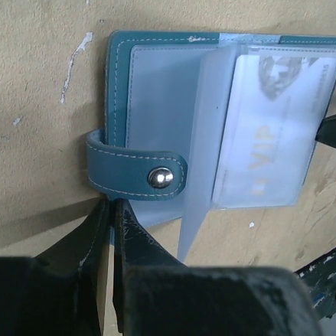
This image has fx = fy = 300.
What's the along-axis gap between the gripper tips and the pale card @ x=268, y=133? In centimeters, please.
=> 4.0 centimeters
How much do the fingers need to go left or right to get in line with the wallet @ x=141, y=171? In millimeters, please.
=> right 13 millimeters
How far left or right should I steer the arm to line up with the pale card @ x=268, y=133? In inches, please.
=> right 3.4 inches
